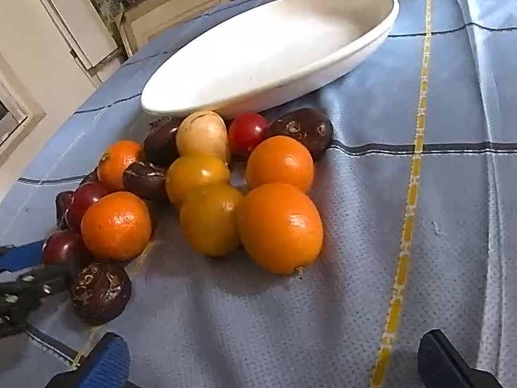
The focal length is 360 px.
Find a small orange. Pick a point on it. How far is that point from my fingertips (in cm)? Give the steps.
Where the fingertips would meet: pixel (278, 333), depth ≈ 12.9 cm
Small orange: pixel (280, 158), depth ≈ 17.2 cm
Ahead = object depth - fingertip depth = 17.2 - 12.9 = 4.3 cm
Right of the fingertips ≈ 0.1 cm
Down from the fingertips ≈ -7.3 cm
Distance = √(ahead² + right² + down²) = √(4.3² + 0.1² + (-7.3)²) = 8.5 cm
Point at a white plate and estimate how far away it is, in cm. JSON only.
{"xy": [280, 50], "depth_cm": 33.0}
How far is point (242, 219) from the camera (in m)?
0.159
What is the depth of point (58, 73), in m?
1.211
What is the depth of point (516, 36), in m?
0.214
